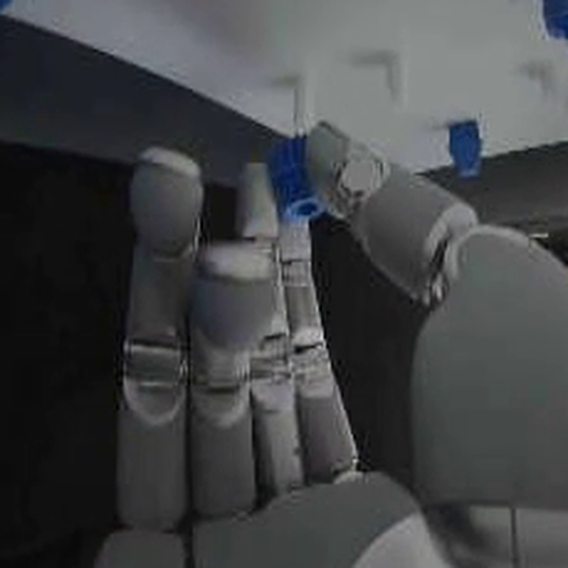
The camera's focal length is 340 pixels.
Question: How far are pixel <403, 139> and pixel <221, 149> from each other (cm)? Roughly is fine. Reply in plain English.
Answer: Just about 12 cm.

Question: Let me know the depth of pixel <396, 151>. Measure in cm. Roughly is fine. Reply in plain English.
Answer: Roughly 21 cm from the viewpoint.

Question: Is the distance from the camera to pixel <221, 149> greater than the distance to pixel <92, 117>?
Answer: Yes

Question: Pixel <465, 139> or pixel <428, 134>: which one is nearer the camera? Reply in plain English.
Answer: pixel <465, 139>

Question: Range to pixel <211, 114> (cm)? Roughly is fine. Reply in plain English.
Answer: Estimated at 17 cm.

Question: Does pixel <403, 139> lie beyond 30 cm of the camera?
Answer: No

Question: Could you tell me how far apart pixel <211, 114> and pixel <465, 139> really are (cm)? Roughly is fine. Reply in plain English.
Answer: The distance is about 14 cm.

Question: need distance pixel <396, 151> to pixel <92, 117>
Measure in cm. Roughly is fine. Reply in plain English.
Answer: It comes to 19 cm.

